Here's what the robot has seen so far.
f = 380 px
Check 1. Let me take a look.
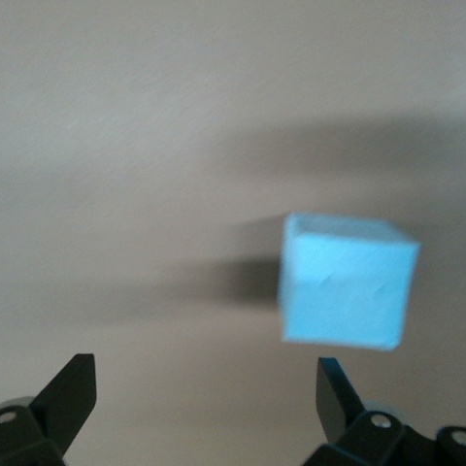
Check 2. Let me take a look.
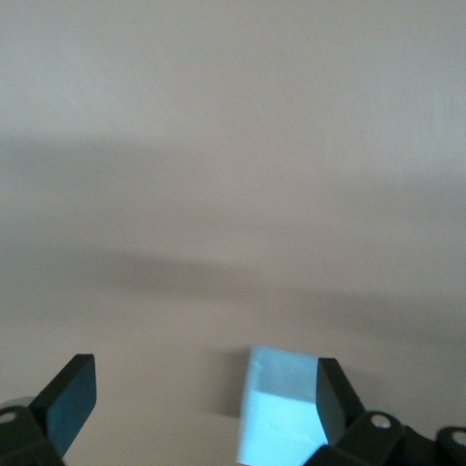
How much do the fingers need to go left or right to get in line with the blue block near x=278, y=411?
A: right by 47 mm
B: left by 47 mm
A
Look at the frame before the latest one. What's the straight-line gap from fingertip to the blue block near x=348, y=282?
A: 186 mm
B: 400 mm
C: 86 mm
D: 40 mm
C
